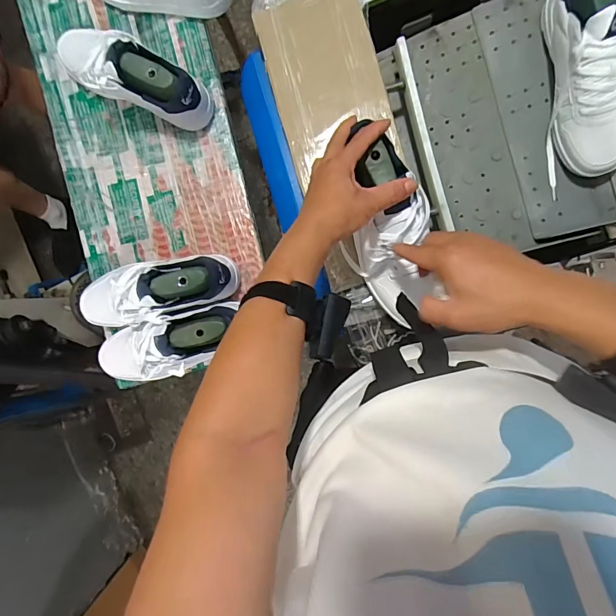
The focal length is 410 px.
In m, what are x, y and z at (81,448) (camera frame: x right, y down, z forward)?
(-0.754, 0.469, 1.356)

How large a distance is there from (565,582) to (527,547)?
0.02 m

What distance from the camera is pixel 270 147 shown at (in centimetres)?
69.7

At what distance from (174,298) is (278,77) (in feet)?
1.23

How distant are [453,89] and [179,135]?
1.520 feet

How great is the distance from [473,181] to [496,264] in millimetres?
344

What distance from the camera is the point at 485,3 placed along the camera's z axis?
2.069 feet

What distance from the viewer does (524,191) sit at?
640 millimetres

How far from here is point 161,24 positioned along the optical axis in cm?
70.0

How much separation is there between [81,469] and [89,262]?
0.94 metres

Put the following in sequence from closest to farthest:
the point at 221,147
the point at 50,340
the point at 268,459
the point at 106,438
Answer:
1. the point at 268,459
2. the point at 221,147
3. the point at 50,340
4. the point at 106,438

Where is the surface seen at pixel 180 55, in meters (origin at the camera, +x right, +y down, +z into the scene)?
(-0.219, -0.436, 0.701)

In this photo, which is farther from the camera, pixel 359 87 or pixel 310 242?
pixel 359 87

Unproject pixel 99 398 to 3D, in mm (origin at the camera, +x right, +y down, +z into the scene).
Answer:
(-729, 318, 1426)

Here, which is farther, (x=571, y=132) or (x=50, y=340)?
(x=50, y=340)

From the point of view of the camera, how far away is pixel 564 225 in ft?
2.06

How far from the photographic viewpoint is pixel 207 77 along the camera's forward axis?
0.70 m

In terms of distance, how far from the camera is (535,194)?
0.64 metres

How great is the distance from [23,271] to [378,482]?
144.2 centimetres

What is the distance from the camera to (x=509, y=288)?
0.36m

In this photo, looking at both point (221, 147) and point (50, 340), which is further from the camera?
point (50, 340)

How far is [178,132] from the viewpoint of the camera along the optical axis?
2.321 ft

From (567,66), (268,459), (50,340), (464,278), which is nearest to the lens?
(268,459)
